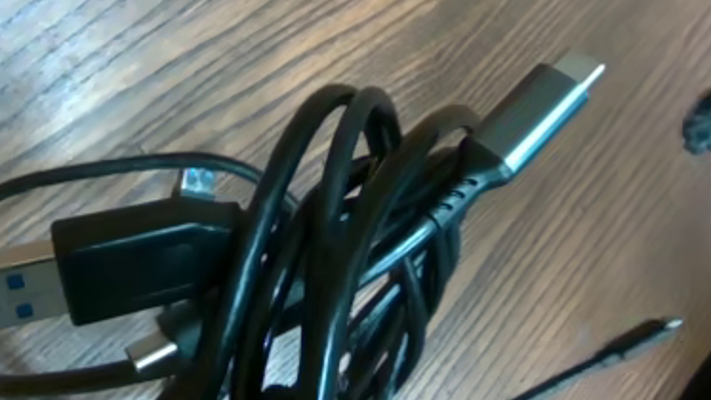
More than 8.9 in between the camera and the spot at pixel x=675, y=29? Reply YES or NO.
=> YES
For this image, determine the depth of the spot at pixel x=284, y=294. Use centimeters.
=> 9.3 cm.
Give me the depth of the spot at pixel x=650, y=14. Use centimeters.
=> 35.9 cm, roughly.
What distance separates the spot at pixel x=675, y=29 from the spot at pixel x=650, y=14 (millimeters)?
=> My estimate is 26 mm.
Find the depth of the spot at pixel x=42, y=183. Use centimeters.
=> I'd estimate 19.8 cm.
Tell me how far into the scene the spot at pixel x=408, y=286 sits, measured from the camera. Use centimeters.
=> The camera is 10.3 cm from the spot at pixel x=408, y=286.
